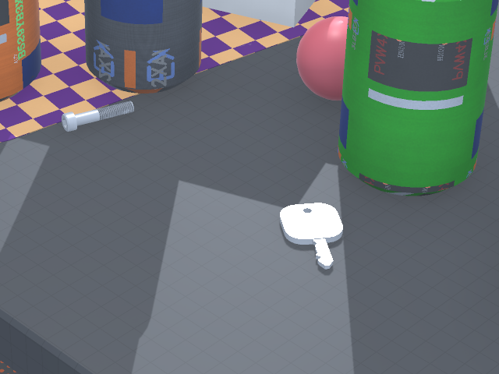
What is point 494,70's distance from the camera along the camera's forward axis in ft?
2.92

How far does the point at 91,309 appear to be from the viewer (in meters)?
0.71

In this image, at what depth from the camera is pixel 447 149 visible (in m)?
0.77

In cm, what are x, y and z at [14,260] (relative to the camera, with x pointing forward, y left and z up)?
(74.0, 10.4, -3.3)

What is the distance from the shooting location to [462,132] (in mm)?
772

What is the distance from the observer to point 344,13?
934 millimetres

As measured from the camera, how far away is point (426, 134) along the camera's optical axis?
30.10 inches

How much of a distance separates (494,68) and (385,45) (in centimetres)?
16.4

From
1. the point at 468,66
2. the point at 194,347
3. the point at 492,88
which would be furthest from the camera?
the point at 492,88

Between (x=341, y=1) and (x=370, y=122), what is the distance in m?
0.19

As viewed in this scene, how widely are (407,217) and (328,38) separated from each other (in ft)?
0.36

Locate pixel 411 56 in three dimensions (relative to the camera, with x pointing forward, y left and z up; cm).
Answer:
(74.1, -7.2, 5.8)

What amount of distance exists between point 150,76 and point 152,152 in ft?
0.16

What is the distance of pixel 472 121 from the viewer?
0.78 metres

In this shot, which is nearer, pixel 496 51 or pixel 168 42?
pixel 168 42

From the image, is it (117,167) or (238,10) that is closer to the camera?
(117,167)

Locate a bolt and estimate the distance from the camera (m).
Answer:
[94,115], 0.828 m

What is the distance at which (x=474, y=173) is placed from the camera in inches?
31.85
